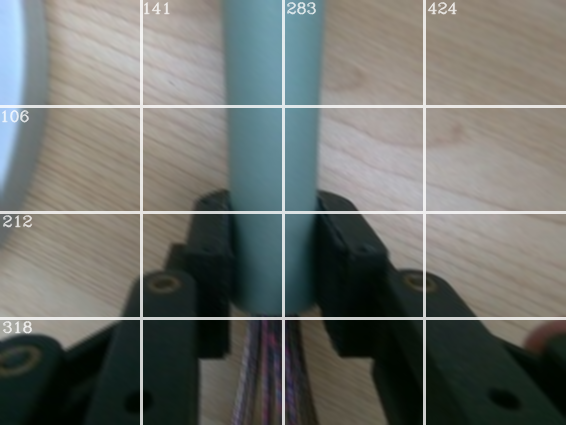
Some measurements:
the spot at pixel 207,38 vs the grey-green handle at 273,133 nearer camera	the grey-green handle at 273,133
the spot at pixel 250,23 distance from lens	0.08 m
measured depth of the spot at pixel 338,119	0.12 m
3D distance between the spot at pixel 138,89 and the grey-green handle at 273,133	0.05 m
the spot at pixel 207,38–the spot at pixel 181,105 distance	0.02 m
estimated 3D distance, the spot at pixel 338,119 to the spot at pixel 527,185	0.06 m
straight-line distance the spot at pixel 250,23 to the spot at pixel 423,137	0.07 m
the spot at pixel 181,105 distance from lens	0.11 m
